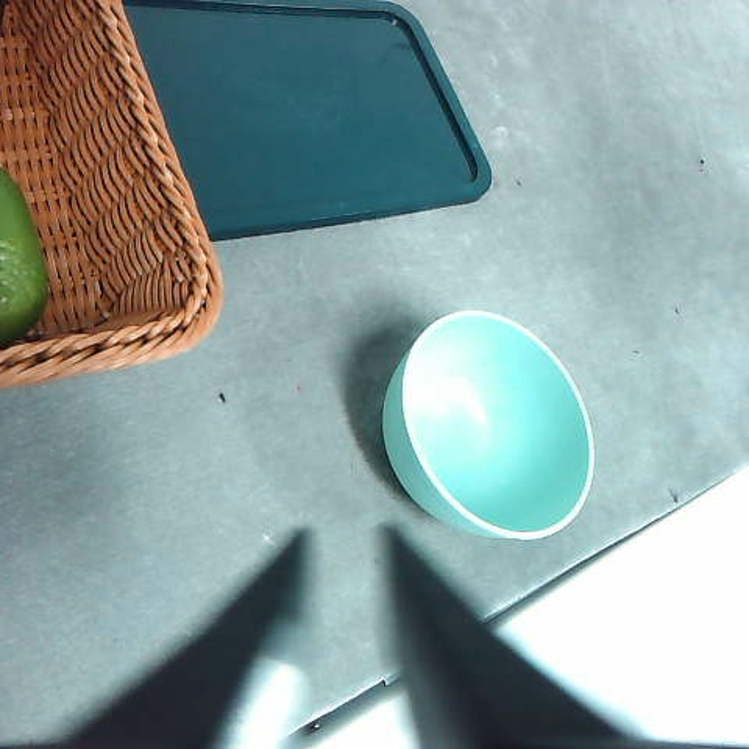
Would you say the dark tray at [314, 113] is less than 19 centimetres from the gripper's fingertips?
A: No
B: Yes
A
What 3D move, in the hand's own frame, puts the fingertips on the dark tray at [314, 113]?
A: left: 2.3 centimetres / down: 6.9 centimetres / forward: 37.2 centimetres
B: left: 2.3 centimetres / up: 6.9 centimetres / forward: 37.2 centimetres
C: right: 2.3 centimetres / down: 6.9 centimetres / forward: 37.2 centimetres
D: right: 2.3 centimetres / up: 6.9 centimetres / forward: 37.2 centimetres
B
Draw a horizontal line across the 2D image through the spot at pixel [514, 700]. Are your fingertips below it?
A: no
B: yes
A
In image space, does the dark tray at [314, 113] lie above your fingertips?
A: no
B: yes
B
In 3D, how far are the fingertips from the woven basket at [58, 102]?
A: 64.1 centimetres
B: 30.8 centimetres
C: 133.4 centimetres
B
